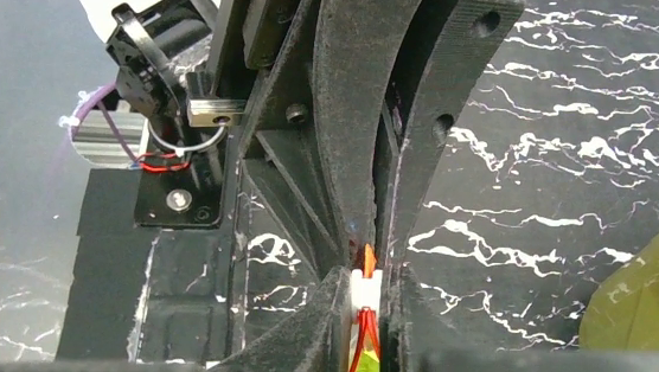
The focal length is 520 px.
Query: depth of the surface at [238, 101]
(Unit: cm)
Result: Close to 18.2 centimeters.
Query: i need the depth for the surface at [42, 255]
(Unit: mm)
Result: That's 432 millimeters.
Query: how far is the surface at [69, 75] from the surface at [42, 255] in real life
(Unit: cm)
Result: Straight line: 18.6 centimeters.
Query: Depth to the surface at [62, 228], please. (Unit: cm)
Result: 44.4 centimeters from the camera.
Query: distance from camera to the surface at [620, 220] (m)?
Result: That's 0.475 meters.
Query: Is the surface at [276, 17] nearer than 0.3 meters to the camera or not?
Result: yes
